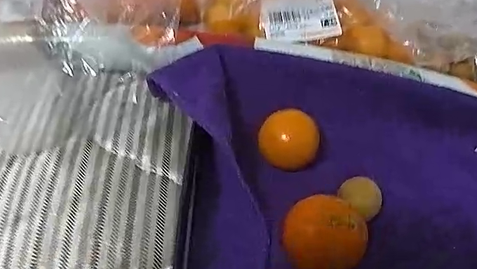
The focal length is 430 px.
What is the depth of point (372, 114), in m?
0.279
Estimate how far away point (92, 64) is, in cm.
24.1
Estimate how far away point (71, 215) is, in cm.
20.1
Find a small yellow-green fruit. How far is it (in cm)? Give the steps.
Position in the image: (360, 195)
Edges: (346, 180), (380, 210)
Size in pixels = √((380 - 346)² + (210 - 180)²) = 45 px
Physical size ≈ 2.4 cm
Distance from the camera = focal length × physical size / size in pixels = 430 × 2.4 / 45 = 22.9 cm
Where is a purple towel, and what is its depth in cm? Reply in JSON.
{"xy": [443, 204], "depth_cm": 26.1}
